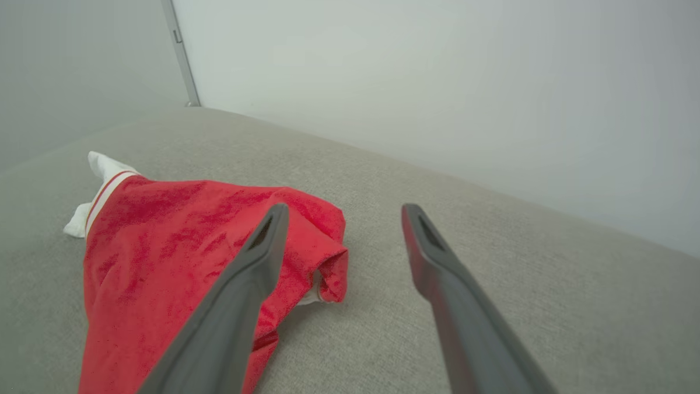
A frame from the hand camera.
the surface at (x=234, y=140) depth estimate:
47.2 centimeters
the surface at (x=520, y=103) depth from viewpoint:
48.0 centimeters
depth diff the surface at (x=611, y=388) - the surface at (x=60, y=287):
-4.9 centimeters
